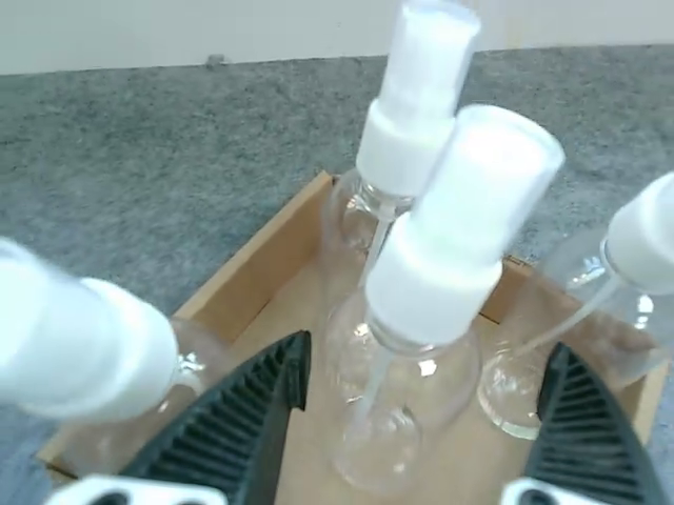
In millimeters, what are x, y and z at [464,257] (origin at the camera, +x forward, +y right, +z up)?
(82, 20, -1)

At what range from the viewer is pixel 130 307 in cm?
7.8

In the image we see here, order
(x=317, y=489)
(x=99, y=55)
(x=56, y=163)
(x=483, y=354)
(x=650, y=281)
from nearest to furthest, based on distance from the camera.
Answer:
1. (x=650, y=281)
2. (x=317, y=489)
3. (x=483, y=354)
4. (x=56, y=163)
5. (x=99, y=55)

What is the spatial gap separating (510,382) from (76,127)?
27.9cm

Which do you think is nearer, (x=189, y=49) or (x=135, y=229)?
(x=135, y=229)

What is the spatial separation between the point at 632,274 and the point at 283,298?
149mm

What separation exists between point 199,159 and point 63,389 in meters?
0.23

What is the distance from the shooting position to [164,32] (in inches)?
12.11

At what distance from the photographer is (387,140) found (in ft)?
0.37

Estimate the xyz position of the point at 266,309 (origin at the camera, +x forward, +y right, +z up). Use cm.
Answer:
(21.8, -3.8, -2.6)

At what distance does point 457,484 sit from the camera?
0.587 ft

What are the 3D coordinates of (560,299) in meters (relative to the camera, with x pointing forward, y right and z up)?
(0.134, 0.059, -0.013)

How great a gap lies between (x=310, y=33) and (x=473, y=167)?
11.14 inches

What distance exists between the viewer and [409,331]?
0.10m

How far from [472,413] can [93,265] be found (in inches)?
7.43

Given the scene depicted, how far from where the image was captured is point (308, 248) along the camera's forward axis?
0.745 feet

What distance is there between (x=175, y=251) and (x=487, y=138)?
19.6 cm

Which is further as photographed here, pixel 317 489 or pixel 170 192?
pixel 170 192

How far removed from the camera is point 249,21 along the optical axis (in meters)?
0.31

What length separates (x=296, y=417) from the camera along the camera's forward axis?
192 mm

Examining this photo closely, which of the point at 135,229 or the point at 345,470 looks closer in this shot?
the point at 345,470

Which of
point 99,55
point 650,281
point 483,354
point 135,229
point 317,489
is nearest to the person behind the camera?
point 650,281

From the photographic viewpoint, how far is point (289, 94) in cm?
30.9
